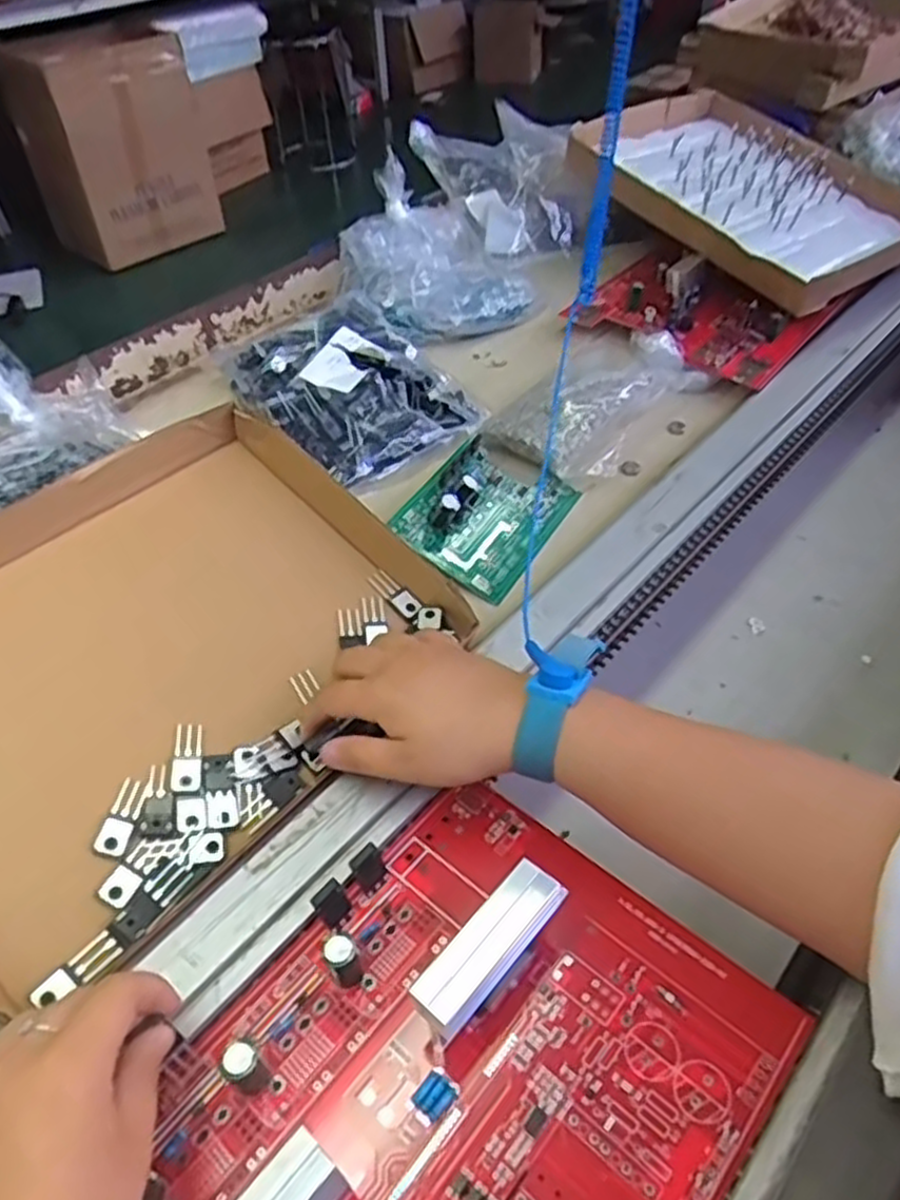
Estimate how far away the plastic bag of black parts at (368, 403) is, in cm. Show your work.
Endpoints: (225, 361), (481, 420)
Real span ≈ 21.9 cm
Span in pixels = sqrt((481 - 225)^2 + (420 - 361)^2) = 263 px
Focal length ≈ 810 px
Depth = focal length * real span / span in pixels = 810 * 21.9 / 263 = 67.4 cm
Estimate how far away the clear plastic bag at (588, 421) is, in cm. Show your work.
Endpoints: (532, 463), (669, 336)
Real span ≈ 15.2 cm
Span in pixels = sqrt((669 - 532)^2 + (463 - 336)^2) = 187 px
Depth = focal length * real span / span in pixels = 810 * 15.2 / 187 = 65.8 cm
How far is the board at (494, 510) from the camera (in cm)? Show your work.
Endpoints: (558, 479), (472, 594)
Real span ≈ 10.2 cm
Span in pixels = sqrt((558 - 472)^2 + (594 - 479)^2) = 144 px
Depth = focal length * real span / span in pixels = 810 * 10.2 / 144 = 57.4 cm
